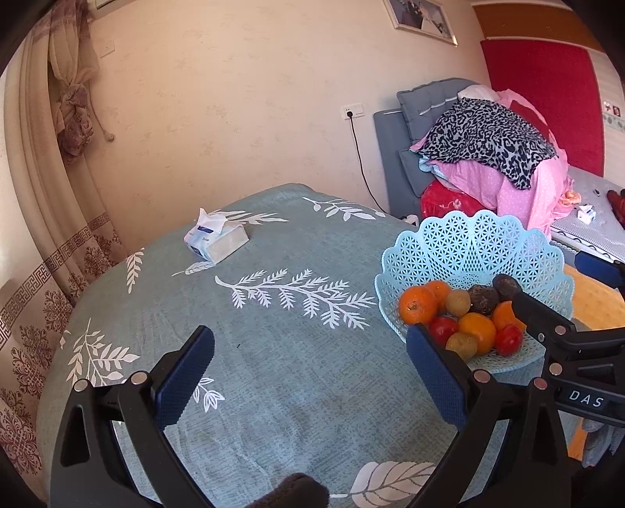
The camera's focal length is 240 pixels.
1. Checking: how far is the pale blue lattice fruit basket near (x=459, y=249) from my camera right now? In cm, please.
26.7 cm
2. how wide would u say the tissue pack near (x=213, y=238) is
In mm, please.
87 mm
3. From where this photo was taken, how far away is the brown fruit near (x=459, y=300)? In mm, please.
186 mm
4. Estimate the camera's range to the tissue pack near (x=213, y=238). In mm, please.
425 mm
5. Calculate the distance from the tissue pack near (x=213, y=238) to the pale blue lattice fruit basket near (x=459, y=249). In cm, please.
40.4 cm
